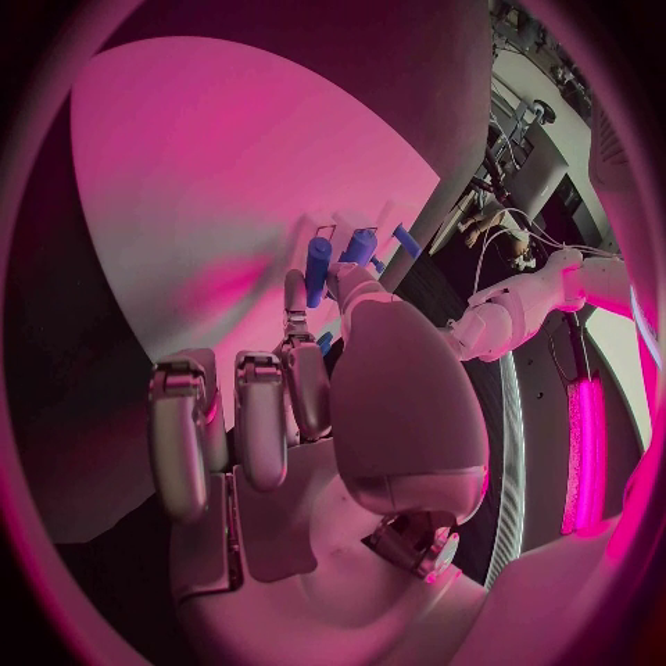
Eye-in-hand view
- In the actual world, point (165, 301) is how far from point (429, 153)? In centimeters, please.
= 27.8
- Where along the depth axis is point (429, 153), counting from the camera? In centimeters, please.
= 16.7
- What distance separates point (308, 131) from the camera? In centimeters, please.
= 7.2
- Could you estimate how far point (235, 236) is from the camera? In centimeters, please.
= 8.6
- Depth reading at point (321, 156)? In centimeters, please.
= 8.8
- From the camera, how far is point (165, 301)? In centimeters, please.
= 7.4
